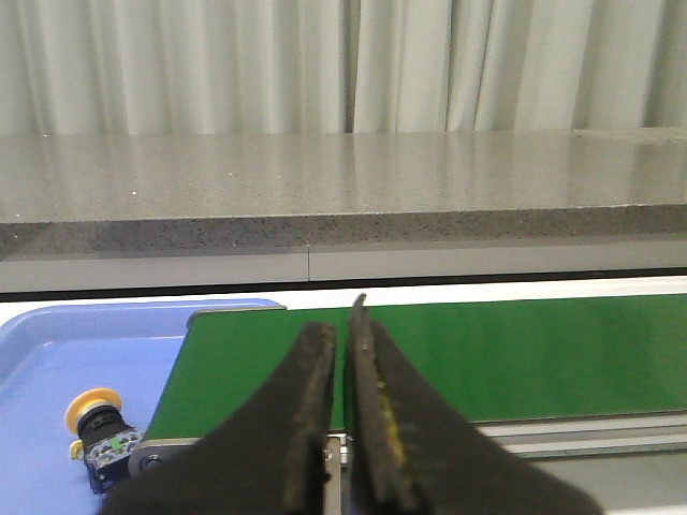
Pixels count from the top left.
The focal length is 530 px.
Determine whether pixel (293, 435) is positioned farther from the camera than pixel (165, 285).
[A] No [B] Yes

[A]

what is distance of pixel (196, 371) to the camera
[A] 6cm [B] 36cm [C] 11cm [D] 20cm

[B]

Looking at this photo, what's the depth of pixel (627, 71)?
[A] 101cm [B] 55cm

[A]

